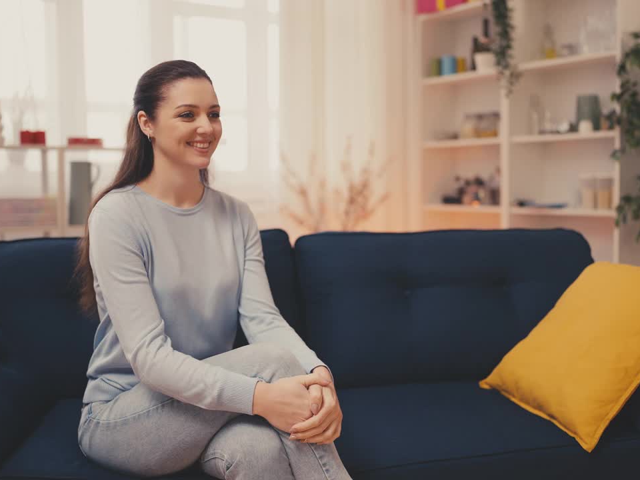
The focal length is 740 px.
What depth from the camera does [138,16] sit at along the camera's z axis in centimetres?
411

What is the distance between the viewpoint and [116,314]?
1.50m

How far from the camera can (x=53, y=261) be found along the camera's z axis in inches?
75.3

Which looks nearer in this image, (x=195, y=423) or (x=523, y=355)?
(x=195, y=423)

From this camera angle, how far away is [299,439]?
1.40m

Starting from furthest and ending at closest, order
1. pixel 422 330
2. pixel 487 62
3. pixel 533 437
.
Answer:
pixel 487 62 → pixel 422 330 → pixel 533 437

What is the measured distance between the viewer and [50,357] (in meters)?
1.86

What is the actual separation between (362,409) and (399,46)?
354 centimetres

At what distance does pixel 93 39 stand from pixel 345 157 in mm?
1668

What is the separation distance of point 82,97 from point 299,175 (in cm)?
136

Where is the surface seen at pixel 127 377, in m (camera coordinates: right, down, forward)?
(-0.42, 0.30, 1.59)

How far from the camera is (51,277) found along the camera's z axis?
6.23 ft

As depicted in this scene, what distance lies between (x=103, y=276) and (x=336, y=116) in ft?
11.0

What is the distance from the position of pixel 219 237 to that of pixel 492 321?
867mm

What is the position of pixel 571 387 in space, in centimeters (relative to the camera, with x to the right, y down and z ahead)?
(60, 35, 176)

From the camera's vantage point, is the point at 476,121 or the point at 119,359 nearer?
the point at 119,359

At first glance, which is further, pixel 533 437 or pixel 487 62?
pixel 487 62

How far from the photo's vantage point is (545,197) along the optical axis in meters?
4.48

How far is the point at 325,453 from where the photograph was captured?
1422 mm

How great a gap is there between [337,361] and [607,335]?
0.69m

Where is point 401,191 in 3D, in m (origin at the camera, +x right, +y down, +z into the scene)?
(0.55, -0.33, 4.98)

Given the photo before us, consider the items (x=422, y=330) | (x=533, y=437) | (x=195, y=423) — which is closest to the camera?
(x=195, y=423)

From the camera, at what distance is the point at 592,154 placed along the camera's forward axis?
422 centimetres
